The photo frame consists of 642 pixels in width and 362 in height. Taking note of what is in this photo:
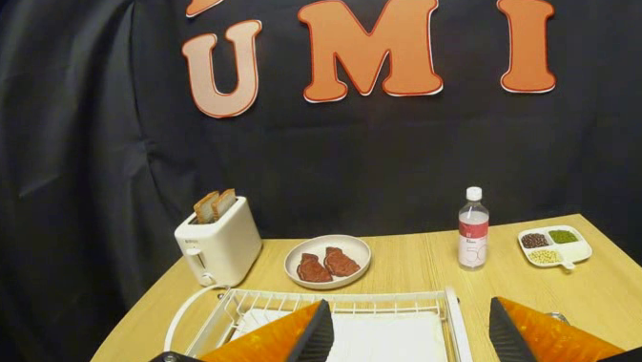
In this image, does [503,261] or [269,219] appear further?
[269,219]

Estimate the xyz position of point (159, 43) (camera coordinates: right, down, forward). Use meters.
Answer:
(-0.539, -0.465, 0.787)

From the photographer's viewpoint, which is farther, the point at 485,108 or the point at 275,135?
the point at 275,135

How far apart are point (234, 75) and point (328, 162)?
0.374 meters

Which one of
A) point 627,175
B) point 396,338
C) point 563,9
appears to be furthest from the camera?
point 627,175

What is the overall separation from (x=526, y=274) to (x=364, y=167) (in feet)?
1.579

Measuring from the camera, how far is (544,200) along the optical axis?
68.9cm

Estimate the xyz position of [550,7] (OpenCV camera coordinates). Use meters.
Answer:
(0.533, -0.518, 0.505)

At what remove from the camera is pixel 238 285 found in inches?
24.92

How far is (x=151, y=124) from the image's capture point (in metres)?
0.867

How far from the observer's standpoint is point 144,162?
0.875 m

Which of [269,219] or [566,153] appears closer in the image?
[566,153]

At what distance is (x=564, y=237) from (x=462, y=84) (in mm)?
481

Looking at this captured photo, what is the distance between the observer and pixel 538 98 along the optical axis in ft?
1.995

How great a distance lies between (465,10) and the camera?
579mm

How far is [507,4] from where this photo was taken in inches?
21.27

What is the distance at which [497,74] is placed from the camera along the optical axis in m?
0.618

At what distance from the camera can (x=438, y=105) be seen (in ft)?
2.250

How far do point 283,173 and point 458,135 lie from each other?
1.546 ft

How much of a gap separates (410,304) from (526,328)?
0.423 metres

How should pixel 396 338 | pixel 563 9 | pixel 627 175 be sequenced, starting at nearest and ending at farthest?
pixel 396 338 < pixel 563 9 < pixel 627 175

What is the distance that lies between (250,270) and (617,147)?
1033 millimetres

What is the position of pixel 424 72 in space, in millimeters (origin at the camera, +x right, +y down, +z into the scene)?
(229, -295, 662)
